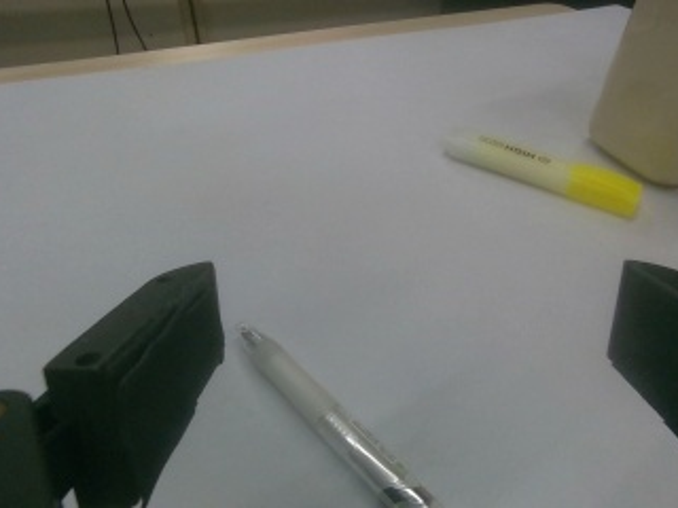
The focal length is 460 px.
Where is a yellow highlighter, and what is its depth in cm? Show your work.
Pixel: (590, 185)
Edges: (449, 137), (638, 200)
Size in the image = √((638 - 449)² + (200 - 137)²) = 199 px
Real size ≈ 11.7 cm
Distance = focal length × real size / size in the image = 460 × 11.7 / 199 = 27.0 cm
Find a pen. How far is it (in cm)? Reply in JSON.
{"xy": [371, 464], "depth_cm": 15.3}
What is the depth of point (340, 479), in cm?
15.1
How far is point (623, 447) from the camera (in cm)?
16.5
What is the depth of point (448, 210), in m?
0.260
